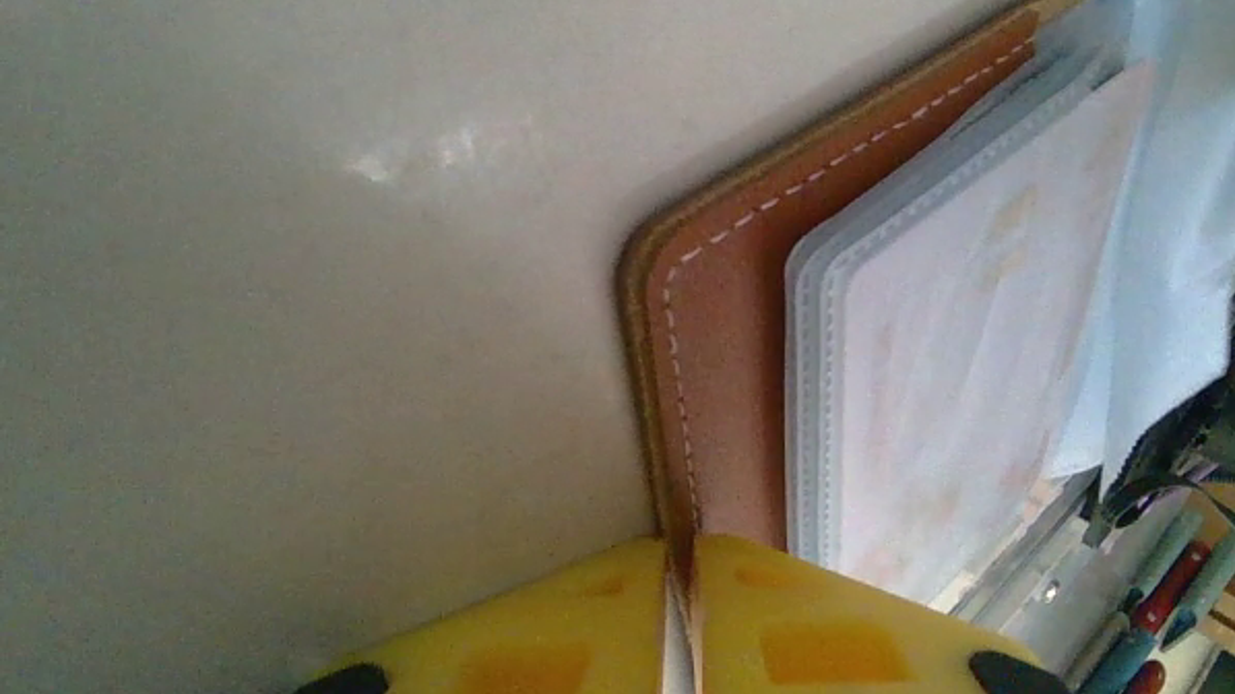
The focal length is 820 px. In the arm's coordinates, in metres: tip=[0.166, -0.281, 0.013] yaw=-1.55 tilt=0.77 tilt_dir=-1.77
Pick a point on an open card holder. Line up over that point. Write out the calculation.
Open card holder: at (723, 314)
Where the gripper would land: (669, 568)
Gap right in the picture ≈ 0.005 m
Gap up in the picture ≈ 0.037 m
Picture right, in the arm's axes = (cos(yaw), sin(yaw)) = (cos(-1.55), sin(-1.55)) = (0.021, -1.000)
Picture up, in the arm's axes = (-sin(yaw), cos(yaw)) = (1.000, 0.021)
Move = gap right × picture right + gap up × picture up = 0.005 × (0.021, -1.000) + 0.037 × (1.000, 0.021) = (0.037, -0.004) m
New position = tip + move = (0.166, -0.281) + (0.037, -0.004) = (0.203, -0.285) m
Length of the move = √(0.037² + (-0.004)²) = 0.037 m
Lined up to begin with (within 0.02 m)? 0.037 ≥ 0.02, so no
